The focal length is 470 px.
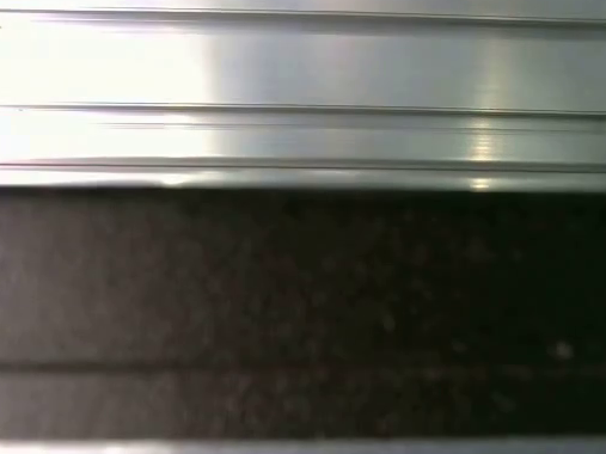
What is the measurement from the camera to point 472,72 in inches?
8.00

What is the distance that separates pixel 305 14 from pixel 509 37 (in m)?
0.089

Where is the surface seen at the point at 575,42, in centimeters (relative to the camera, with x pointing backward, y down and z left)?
(-20.2, -8.0, -11.8)

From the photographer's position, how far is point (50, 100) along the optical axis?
0.678ft

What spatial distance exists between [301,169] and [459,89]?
77 millimetres

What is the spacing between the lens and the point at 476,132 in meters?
0.207

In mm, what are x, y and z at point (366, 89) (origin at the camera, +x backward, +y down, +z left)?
(-205, -60, -28)

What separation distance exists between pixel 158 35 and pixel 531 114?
0.165 meters

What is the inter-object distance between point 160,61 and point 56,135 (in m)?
0.056

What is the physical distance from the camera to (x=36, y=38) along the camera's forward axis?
0.671 feet

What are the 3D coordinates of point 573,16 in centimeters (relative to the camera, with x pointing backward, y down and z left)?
(-19.7, -9.0, -11.5)

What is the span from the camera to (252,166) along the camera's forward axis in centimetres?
20.7

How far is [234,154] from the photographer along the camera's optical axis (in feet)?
0.678

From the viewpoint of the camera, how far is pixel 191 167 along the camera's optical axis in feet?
0.678

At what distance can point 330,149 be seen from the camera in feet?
0.676

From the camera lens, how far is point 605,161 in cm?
20.6

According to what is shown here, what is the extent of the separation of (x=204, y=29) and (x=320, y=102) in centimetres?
5.8

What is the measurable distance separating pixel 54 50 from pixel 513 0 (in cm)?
19.7
